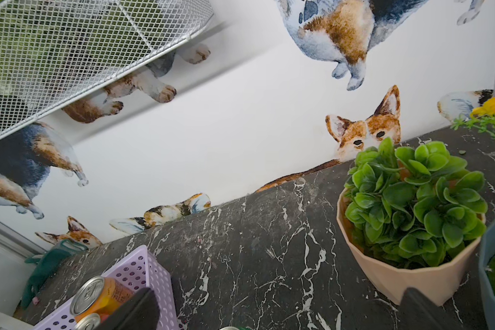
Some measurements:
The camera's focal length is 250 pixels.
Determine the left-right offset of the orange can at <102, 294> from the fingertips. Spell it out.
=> Twenty-seven centimetres left
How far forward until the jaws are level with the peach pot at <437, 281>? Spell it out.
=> Nine centimetres
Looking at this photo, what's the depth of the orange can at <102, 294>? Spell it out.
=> Thirty-seven centimetres
